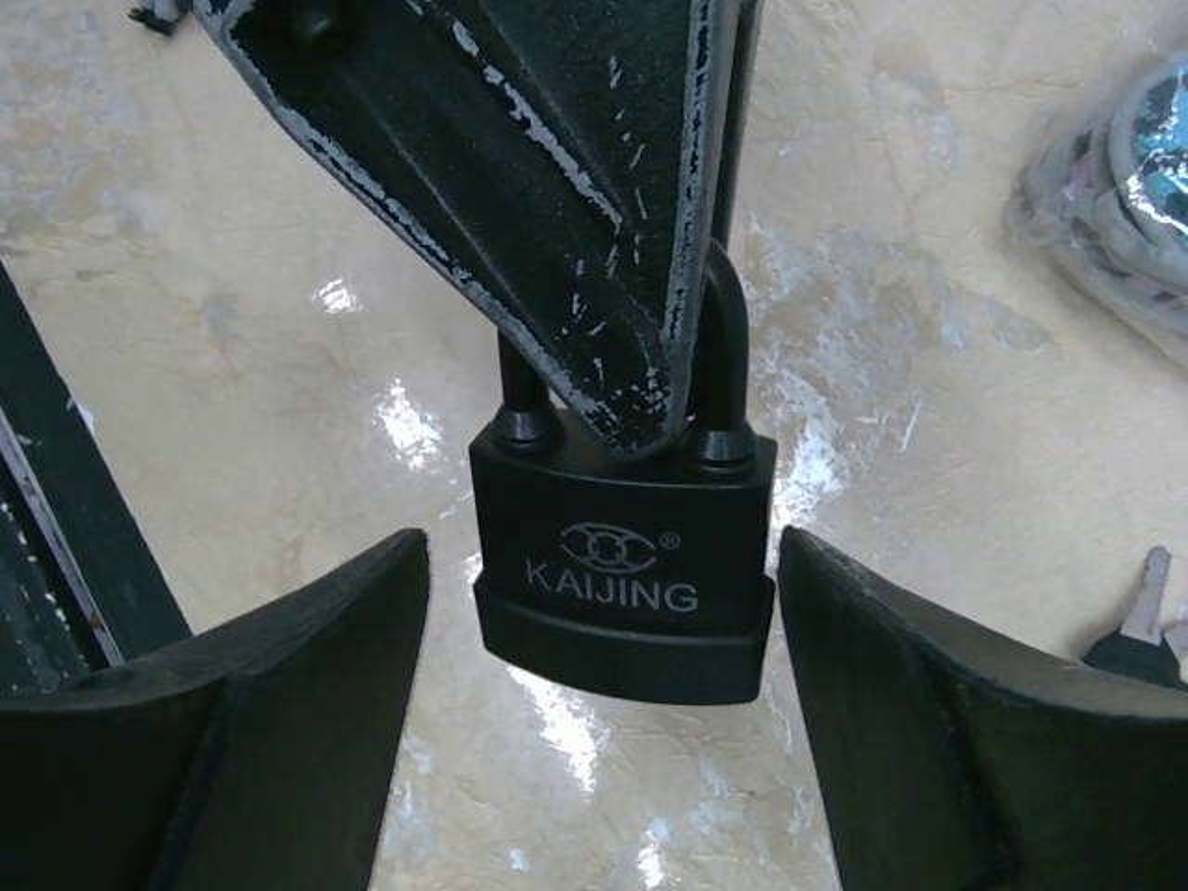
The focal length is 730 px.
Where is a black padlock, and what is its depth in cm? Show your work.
Location: (624, 585)
Endpoints: (472, 474), (773, 474)
Span in pixels = 773 - 472 = 301 px
True span ≈ 5.1 cm
Depth = focal length * true span / span in pixels = 730 * 5.1 / 301 = 12.4 cm
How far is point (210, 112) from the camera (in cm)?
29.3
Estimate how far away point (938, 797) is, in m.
0.077
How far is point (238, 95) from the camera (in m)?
0.293
